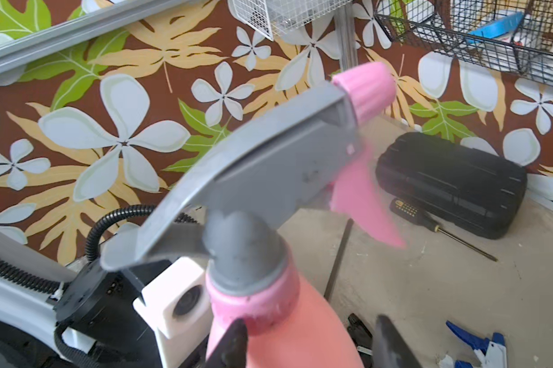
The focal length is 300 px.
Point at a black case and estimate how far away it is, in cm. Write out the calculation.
Pixel: (463, 183)
Opposite edges: (434, 214), (466, 147)
Size in the image = sqrt((466 - 434)**2 + (214 - 147)**2) = 74 px
True size ~ 14.1 cm
Depth = focal length * true size / size in the image = 300 * 14.1 / 74 = 57.2 cm
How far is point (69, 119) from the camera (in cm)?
56.5
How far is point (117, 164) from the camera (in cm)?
65.1
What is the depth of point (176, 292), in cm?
16.7
